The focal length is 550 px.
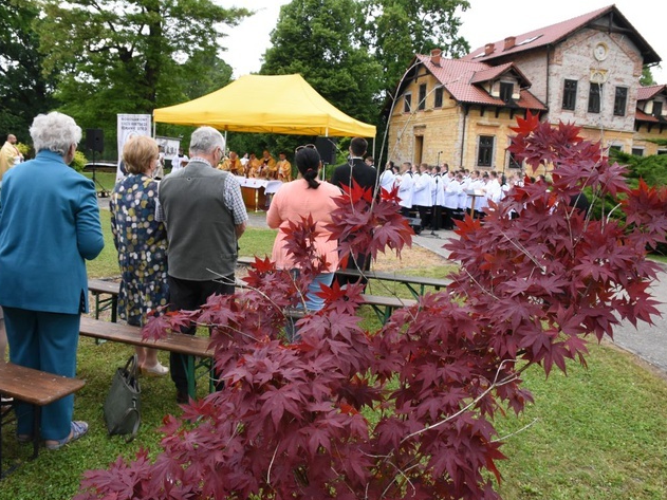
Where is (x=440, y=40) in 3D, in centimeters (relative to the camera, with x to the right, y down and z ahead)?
(961, -1885, 4938)

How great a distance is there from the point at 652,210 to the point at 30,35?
169 ft

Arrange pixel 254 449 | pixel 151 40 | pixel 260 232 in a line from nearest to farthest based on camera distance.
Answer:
pixel 254 449 → pixel 260 232 → pixel 151 40

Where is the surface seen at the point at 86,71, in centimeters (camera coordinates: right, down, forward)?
(-1115, -806, 2472)

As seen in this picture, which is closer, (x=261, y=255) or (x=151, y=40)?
(x=261, y=255)

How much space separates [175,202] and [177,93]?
23978 millimetres

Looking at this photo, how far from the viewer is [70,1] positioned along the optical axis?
23.7 meters

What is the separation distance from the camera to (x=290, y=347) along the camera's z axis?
1832 millimetres

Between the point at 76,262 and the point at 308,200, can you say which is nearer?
the point at 76,262

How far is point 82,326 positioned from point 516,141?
3.34m

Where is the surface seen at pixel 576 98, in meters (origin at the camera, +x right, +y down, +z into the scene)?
(14.89, -9.26, 33.62)

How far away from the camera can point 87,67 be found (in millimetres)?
24559

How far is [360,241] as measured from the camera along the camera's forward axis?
199 cm

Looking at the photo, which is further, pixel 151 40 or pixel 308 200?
pixel 151 40

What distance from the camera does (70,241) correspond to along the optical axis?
124 inches

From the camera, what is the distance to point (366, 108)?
38947 mm

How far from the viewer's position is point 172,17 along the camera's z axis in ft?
82.1

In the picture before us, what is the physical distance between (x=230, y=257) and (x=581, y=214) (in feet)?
8.22

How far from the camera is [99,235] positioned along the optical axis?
3.26 m

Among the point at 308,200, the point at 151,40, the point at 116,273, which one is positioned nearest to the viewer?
the point at 308,200

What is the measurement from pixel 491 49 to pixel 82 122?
1087 inches

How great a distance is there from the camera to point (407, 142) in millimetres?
38628

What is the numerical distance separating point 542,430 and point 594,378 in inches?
54.8
